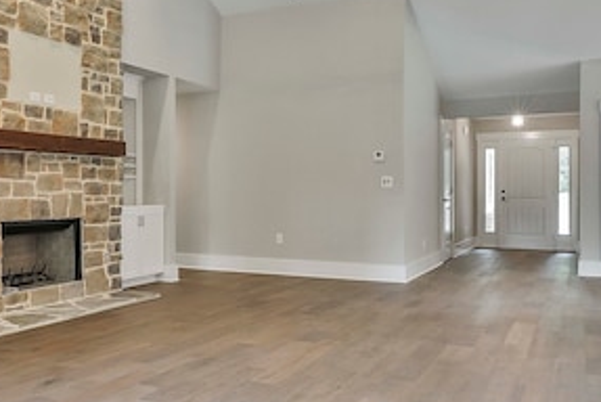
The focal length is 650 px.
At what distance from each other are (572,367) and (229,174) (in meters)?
5.19

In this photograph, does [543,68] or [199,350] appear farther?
[543,68]

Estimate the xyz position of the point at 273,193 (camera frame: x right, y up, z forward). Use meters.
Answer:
(-0.38, 0.09, 8.28)

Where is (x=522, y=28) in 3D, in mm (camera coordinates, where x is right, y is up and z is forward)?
(2578, 2058, 8295)

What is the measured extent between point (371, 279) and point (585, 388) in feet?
13.5

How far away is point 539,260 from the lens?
10.6 m

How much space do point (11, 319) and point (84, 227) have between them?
134cm

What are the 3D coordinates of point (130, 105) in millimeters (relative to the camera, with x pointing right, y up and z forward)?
(-1966, 1097, 7331)

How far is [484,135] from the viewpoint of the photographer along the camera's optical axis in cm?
1307

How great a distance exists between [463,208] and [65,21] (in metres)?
8.68

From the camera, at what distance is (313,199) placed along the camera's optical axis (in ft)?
26.5

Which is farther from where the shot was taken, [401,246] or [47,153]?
[401,246]

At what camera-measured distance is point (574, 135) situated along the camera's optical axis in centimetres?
1254

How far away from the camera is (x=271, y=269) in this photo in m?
8.26

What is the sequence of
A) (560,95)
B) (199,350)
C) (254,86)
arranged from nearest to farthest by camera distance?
1. (199,350)
2. (254,86)
3. (560,95)

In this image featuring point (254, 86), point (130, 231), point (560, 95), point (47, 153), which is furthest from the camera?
point (560, 95)

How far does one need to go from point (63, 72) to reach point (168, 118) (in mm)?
1816

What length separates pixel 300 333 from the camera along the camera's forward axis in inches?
189

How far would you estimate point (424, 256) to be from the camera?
29.0 feet

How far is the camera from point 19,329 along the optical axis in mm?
4625

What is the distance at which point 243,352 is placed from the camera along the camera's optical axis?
4185 millimetres

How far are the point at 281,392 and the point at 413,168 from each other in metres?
5.23

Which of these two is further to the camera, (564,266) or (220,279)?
(564,266)
